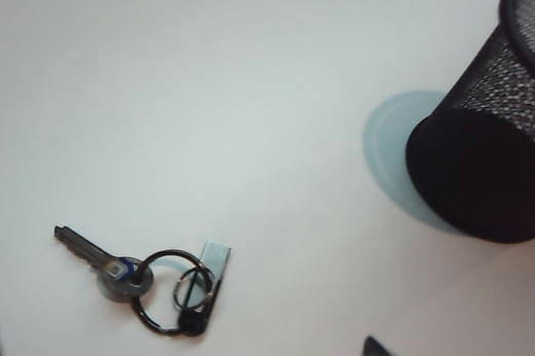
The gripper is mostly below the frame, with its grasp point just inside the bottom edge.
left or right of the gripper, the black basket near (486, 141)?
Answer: Horizontally, the black basket near (486, 141) is offset from the gripper to the right.
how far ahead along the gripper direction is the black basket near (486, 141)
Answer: In the pointing direction, the distance still to close between the jaws and the black basket near (486, 141) is 0.124 m.
